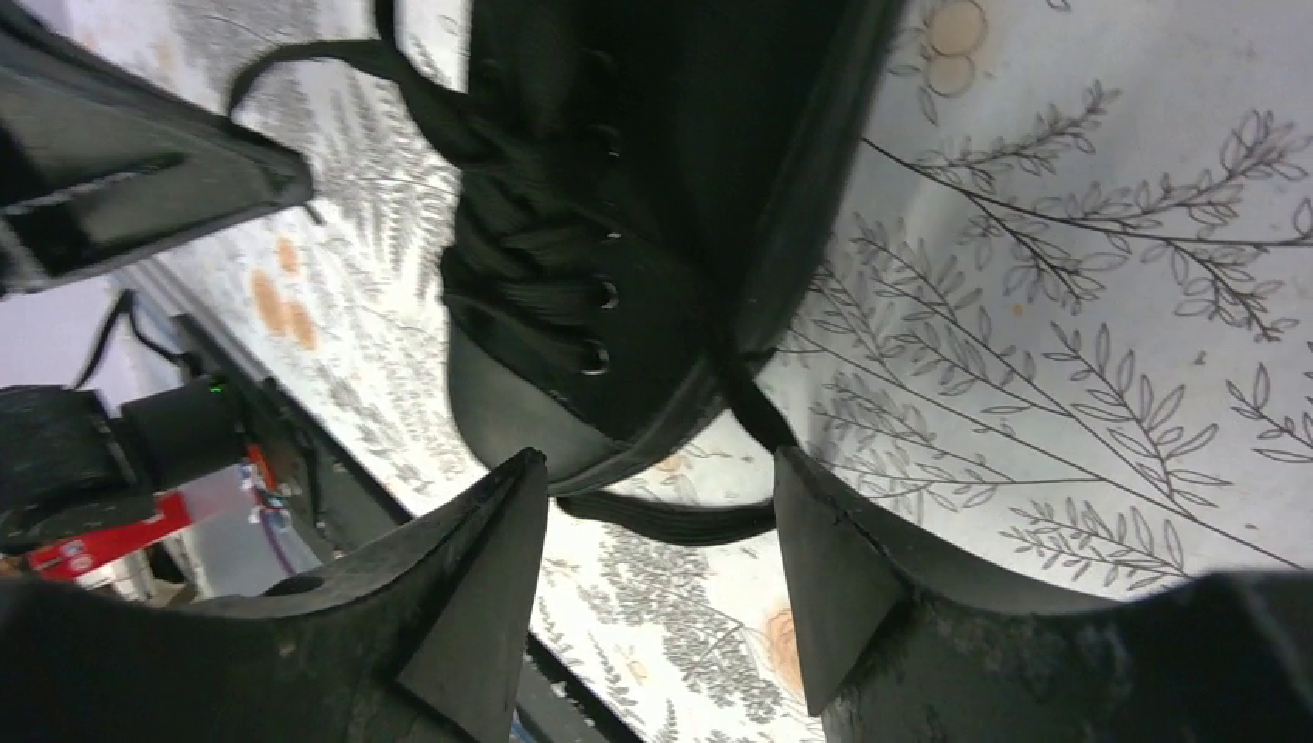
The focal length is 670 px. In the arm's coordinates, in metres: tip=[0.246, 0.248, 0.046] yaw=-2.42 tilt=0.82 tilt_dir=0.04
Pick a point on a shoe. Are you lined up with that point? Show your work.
Shoe: pixel (649, 132)
Spot straight below the gripper: (714, 428)
Error right in the picture ≈ -0.003 m
Error up in the picture ≈ 0.069 m
Picture right, in the arm's axes = (cos(yaw), sin(yaw)) = (cos(-2.42), sin(-2.42)) = (-0.751, -0.661)
Picture up, in the arm's axes = (-sin(yaw), cos(yaw)) = (0.661, -0.751)
Move = error right × picture right + error up × picture up = -0.003 × (-0.751, -0.661) + 0.069 × (0.661, -0.751) = (0.048, -0.050) m
Target = tip + move = (0.246, 0.248) + (0.048, -0.050) = (0.294, 0.198) m
Length of the move = √(0.048² + (-0.050)²) = 0.069 m
Lined up (within 0.02 m)? 0.069 ≥ 0.02, so no
